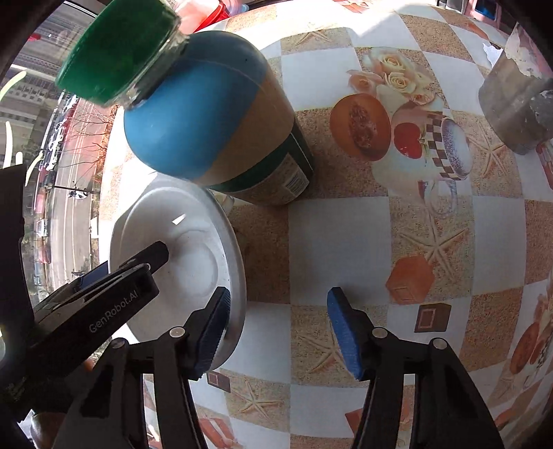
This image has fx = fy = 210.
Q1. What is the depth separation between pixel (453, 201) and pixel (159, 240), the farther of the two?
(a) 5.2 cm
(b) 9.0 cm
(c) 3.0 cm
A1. a

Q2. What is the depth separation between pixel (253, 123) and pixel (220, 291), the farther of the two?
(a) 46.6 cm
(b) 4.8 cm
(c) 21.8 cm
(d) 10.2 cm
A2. b

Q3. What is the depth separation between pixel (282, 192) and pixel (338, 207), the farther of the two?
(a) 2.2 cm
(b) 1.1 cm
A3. a

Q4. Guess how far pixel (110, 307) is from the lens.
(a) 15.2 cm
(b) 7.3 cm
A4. b

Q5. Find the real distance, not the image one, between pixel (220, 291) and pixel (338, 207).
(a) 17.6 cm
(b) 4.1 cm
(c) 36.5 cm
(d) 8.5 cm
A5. d

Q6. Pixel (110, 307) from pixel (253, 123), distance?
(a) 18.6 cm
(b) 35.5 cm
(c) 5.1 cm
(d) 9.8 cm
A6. d

